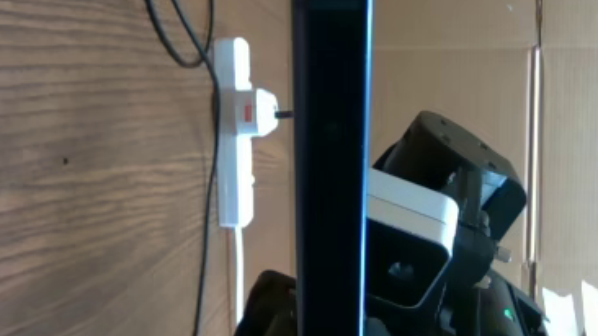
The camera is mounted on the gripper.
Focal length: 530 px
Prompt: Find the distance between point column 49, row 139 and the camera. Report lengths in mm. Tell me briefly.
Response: Around 304 mm.

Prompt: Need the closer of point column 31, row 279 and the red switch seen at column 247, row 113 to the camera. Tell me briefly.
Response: Point column 31, row 279 is closer.

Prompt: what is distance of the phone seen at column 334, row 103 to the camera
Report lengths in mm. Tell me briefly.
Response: Estimated at 64 mm.

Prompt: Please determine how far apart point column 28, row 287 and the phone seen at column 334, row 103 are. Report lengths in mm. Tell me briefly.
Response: Straight line: 275 mm.

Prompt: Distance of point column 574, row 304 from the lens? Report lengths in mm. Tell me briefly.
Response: 926 mm from the camera.

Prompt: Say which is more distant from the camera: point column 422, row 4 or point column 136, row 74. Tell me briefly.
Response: point column 422, row 4

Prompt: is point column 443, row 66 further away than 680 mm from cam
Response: yes

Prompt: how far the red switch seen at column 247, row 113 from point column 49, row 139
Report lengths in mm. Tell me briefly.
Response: The distance is about 273 mm.

